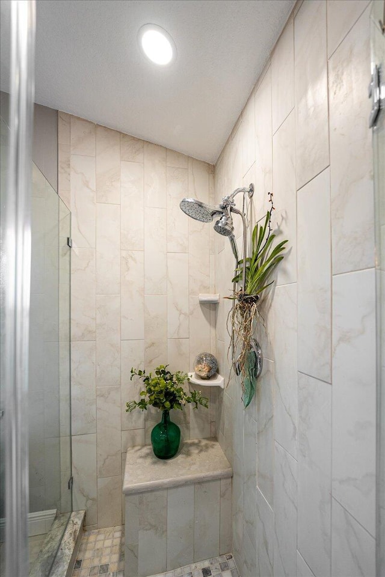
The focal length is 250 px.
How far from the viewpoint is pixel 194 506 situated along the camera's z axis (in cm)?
114

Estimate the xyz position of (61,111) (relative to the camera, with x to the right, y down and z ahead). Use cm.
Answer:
(-69, -93, 132)

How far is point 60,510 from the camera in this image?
1.15 meters

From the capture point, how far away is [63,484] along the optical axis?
121 cm

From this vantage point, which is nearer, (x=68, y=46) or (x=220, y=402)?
(x=68, y=46)

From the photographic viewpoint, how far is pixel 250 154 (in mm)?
992

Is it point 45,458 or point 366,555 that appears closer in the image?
point 366,555

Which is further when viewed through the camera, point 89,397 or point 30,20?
point 89,397

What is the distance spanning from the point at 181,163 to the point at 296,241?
1067 mm

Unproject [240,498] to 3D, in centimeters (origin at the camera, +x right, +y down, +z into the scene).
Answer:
(21, 90, 108)

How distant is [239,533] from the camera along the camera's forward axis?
3.58 feet

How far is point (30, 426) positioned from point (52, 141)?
1.33 metres

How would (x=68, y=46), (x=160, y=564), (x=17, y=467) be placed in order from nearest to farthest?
(x=17, y=467) → (x=68, y=46) → (x=160, y=564)

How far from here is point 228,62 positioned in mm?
860

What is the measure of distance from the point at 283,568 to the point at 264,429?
35 centimetres

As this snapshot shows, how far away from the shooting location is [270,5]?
2.24 feet

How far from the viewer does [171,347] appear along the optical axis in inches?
56.5

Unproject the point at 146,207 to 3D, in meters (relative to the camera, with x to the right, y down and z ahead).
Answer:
(-0.26, -0.46, 1.43)

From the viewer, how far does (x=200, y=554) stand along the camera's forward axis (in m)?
1.16

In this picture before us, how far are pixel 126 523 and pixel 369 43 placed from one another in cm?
169

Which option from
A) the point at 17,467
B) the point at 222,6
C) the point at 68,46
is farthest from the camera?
the point at 68,46

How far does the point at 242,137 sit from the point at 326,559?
1.35 m

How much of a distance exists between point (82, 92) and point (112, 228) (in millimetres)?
605
